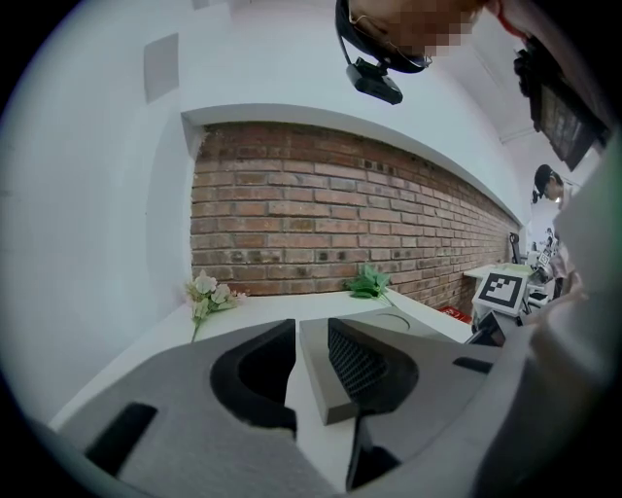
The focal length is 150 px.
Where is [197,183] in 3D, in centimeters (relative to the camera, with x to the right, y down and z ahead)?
(-43.8, -25.2, 45.4)

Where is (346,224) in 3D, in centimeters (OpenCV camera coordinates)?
(14.3, -10.1, 58.7)

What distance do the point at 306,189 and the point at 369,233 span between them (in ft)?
1.075

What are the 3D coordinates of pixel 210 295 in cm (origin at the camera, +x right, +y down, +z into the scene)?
(-29.2, 13.4, 36.4)

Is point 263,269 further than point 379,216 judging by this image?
No

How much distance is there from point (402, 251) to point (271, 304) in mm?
641

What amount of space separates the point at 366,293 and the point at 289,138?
68.5 centimetres

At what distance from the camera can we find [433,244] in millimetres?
714

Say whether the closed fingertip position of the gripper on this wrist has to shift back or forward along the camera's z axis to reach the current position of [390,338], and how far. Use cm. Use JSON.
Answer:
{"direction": "back", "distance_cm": 4.5}

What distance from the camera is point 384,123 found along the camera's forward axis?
17.57 inches

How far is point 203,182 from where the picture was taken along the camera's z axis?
1.506ft

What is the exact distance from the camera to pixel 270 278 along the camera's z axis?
52.9 cm

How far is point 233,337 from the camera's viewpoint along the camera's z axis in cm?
6.8

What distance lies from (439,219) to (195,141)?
51.65 inches

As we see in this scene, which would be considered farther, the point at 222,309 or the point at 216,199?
the point at 216,199

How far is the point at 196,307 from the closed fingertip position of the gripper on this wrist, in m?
0.375

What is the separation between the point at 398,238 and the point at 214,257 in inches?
31.64

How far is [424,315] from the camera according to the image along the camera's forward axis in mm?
344

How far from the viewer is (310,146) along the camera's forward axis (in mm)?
540

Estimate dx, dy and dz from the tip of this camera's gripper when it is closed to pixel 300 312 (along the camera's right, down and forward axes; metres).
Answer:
(-0.040, 0.136, 0.303)

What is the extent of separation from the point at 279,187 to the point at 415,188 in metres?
0.709

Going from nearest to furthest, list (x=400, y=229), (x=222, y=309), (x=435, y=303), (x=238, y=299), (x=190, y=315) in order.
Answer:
(x=190, y=315) → (x=222, y=309) → (x=238, y=299) → (x=400, y=229) → (x=435, y=303)

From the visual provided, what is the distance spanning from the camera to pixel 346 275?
59.5cm

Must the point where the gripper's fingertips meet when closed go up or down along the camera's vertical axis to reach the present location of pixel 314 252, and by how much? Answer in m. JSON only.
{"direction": "up", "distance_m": 0.039}

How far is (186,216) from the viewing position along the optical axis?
435 millimetres

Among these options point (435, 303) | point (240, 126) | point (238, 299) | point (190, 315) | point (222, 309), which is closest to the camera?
point (190, 315)

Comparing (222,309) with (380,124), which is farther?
(380,124)
